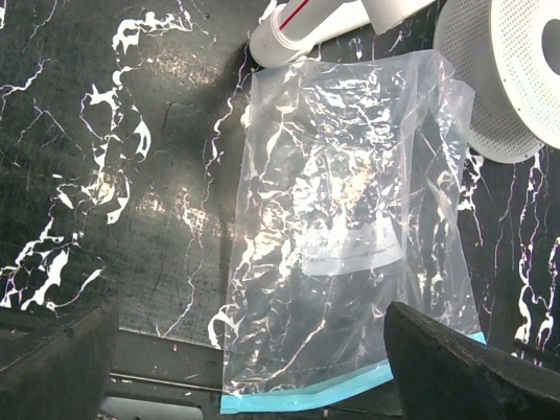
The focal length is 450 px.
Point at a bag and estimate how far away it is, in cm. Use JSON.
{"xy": [348, 242], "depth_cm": 40.1}
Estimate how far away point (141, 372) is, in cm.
32.5
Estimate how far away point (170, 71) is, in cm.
33.6
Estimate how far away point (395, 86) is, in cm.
42.6
